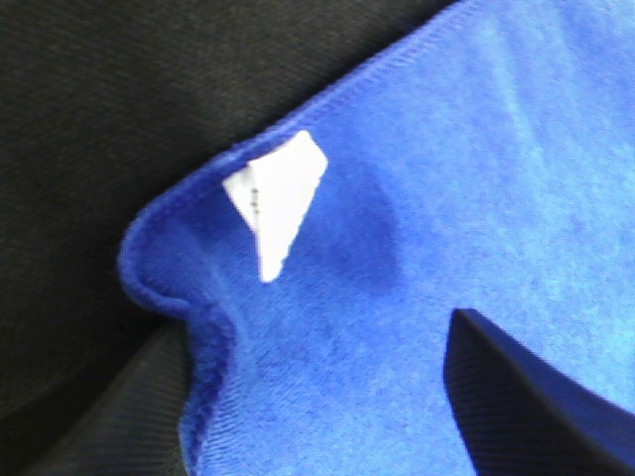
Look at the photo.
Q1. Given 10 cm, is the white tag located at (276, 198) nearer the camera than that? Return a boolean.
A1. False

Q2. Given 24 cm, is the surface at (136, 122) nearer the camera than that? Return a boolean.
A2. True

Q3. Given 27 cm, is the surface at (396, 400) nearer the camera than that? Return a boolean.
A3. True

